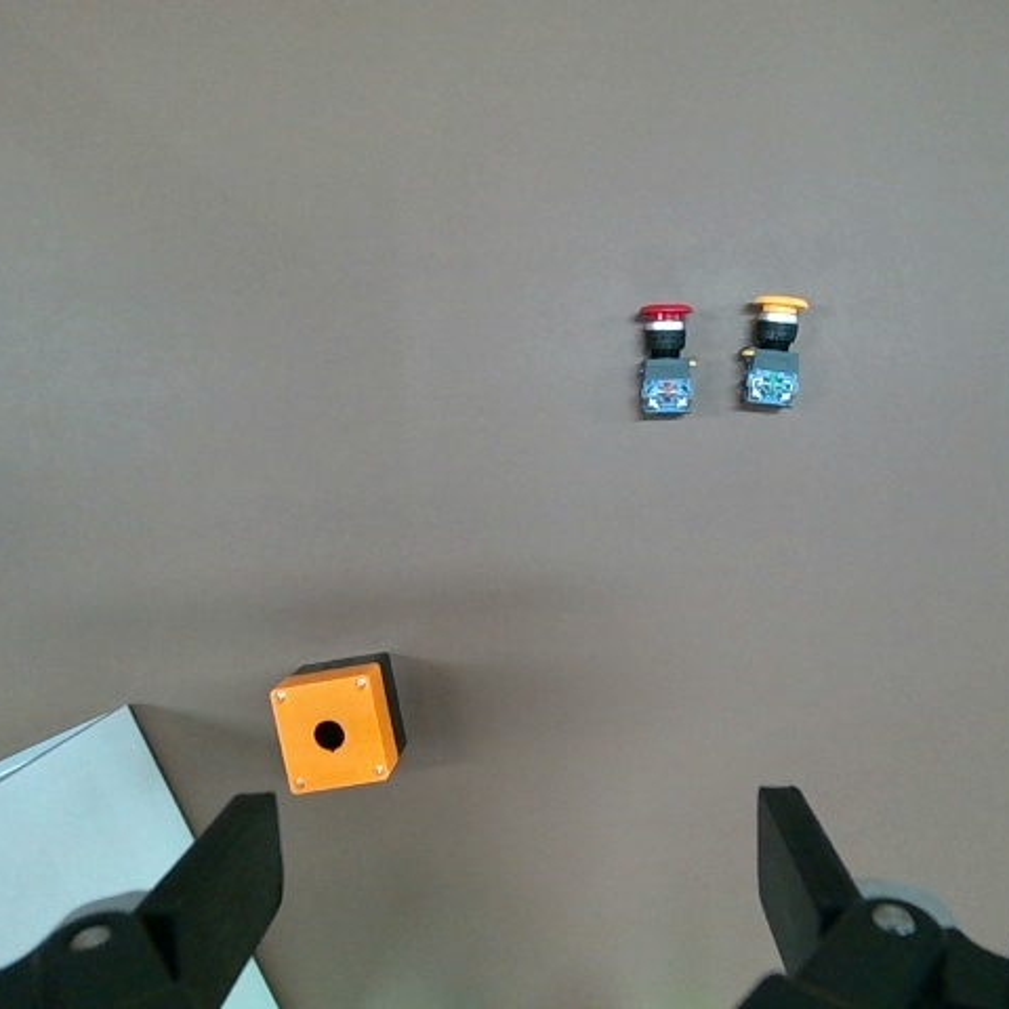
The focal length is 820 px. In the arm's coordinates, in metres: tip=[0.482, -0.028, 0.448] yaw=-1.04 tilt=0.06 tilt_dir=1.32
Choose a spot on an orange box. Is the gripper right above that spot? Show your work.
Orange box: at (337, 709)
Going straight down, the gripper lands at: (577, 541)
Error right in the image ≈ -0.167 m
Error up in the image ≈ -0.110 m
Image right, in the arm's axes = (cos(yaw), sin(yaw)) = (cos(-1.04), sin(-1.04)) = (0.506, -0.862)
Image up, in the arm's axes = (-sin(yaw), cos(yaw)) = (0.862, 0.506)
Move = error right × image right + error up × image up = -0.167 × (0.506, -0.862) + (-0.110) × (0.862, 0.506) = (-0.179, 0.088) m
Goal = tip + move = (0.482, -0.028) + (-0.179, 0.088) = (0.303, 0.060) m
Length of the move = √((-0.179)² + 0.088²) = 0.199 m
Lined up (within 0.02 m)? 0.199 ≥ 0.02, so no
